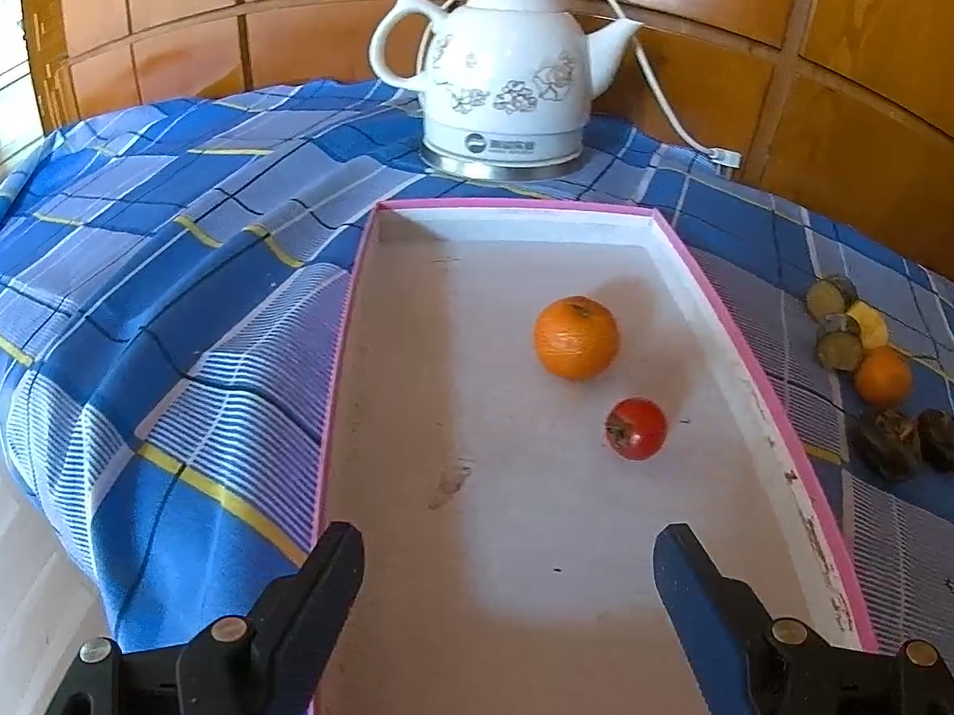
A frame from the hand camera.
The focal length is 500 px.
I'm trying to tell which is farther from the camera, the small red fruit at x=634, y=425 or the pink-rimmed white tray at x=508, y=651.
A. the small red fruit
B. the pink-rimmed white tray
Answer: A
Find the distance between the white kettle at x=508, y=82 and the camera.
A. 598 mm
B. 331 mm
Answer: B
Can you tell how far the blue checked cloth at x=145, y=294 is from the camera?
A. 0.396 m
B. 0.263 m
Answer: B
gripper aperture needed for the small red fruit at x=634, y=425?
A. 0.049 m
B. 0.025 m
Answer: B
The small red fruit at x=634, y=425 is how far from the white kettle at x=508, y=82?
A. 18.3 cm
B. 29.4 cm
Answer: B
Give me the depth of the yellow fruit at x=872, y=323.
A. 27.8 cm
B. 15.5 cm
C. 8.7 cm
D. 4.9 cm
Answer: A
